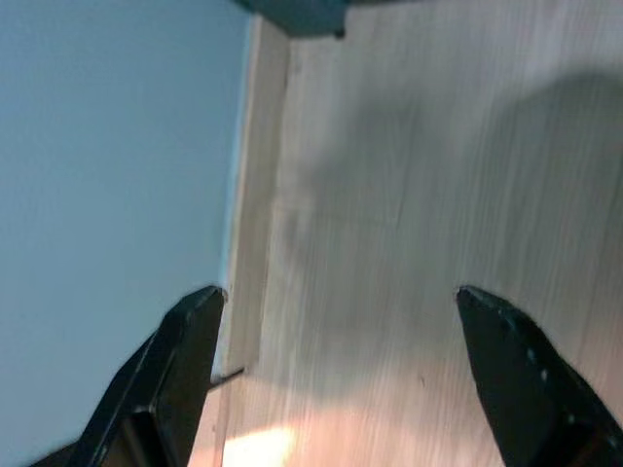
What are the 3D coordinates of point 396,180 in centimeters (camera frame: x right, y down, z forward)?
(8.5, -5.4, 41.0)

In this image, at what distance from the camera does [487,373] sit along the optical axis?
0.093 meters

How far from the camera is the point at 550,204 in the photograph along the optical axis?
13.54 inches

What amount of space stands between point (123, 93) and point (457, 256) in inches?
12.87

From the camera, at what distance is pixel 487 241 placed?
369mm

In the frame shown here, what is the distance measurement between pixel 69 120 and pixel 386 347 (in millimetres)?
348

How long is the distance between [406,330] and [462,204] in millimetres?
138

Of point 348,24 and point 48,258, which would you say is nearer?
point 48,258

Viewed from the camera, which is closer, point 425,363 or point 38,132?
point 38,132

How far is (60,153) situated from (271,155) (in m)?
0.228

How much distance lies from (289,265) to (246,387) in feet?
0.564

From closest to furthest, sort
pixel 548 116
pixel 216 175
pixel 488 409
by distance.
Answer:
pixel 488 409
pixel 548 116
pixel 216 175

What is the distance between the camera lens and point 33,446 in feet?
0.984

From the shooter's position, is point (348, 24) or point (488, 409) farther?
point (348, 24)

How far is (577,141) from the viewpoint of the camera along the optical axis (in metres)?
0.334

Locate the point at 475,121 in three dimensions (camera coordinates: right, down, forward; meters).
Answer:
(0.152, -0.106, 0.374)

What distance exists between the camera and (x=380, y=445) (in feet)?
1.370

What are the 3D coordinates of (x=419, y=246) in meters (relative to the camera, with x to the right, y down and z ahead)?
(0.105, 0.014, 0.399)

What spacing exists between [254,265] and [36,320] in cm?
23.1

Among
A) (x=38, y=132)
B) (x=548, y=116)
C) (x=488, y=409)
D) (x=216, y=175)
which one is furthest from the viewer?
(x=216, y=175)

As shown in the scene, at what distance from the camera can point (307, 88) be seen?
45.7 cm

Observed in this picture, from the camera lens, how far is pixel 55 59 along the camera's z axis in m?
0.272

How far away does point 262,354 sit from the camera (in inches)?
19.39
